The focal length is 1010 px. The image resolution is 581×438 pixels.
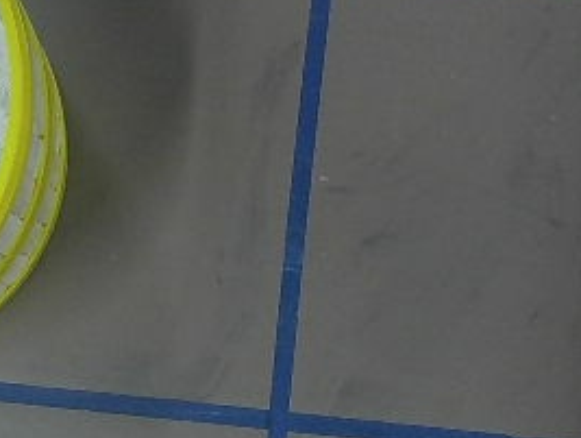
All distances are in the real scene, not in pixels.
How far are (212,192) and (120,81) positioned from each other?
0.07 metres

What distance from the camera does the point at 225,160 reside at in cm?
51.6

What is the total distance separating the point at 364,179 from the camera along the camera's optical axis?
1.707 ft

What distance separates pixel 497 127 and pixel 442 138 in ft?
0.09

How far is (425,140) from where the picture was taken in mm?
526

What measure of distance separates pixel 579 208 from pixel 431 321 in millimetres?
95

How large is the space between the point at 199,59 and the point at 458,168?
0.469 feet

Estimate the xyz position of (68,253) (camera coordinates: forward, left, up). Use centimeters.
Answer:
(50.3, 11.2, -1.7)

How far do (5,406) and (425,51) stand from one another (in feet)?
0.92

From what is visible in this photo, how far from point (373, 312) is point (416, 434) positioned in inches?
2.56

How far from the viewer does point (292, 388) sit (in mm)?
504

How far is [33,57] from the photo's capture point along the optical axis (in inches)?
15.98

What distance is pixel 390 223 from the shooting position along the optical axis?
1.702ft

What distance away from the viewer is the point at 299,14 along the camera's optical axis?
529 mm

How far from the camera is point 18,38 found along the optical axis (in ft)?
1.27

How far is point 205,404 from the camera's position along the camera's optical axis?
1.637 feet

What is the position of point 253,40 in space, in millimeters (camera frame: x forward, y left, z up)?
(525, 19, 91)

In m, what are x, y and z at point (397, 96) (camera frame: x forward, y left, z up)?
(0.527, -0.054, 0.061)
